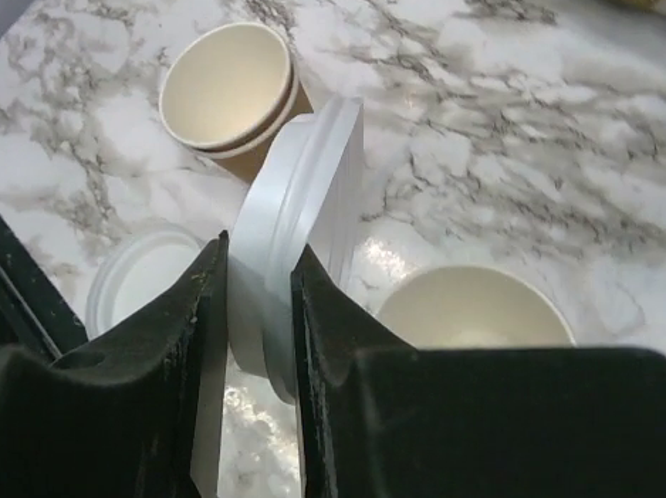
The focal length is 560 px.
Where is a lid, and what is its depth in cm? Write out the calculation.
Location: (148, 263)
Endpoints: (87, 306), (191, 234)
Apparent span = sqrt((191 - 87)^2 + (306 - 234)^2) = 126 px
Actual span ≈ 8.6 cm
Depth = focal length * actual span / apparent span = 560 * 8.6 / 126 = 38.2 cm
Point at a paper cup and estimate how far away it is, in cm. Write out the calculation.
Location: (465, 308)
Endpoints: (381, 307), (555, 307)
Apparent span = 555 - 381 = 174 px
Actual span ≈ 7.1 cm
Depth = focal length * actual span / apparent span = 560 * 7.1 / 174 = 22.9 cm
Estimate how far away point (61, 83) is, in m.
0.577
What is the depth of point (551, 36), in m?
0.375
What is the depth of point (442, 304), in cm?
25.0
